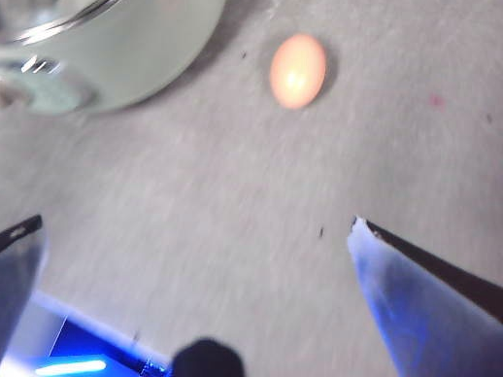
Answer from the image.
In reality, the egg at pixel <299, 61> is 0.042 metres wide.
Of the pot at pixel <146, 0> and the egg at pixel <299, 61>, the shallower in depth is the pot.
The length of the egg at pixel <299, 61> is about 0.059 metres.
